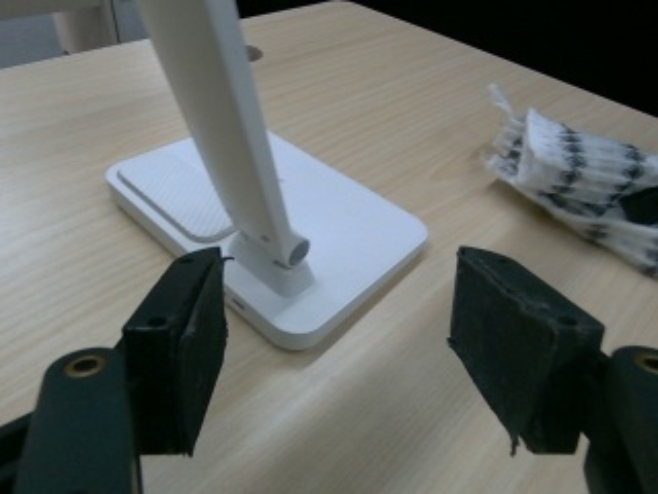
viewer distance to the cloth at (589, 175) (millimetres): 298
distance camera to the point at (157, 161) (millimetres): 272
range the point at (342, 217) to the cloth at (589, 175) (millimetres): 166
distance from camera to the point at (278, 344) (millimetres): 209
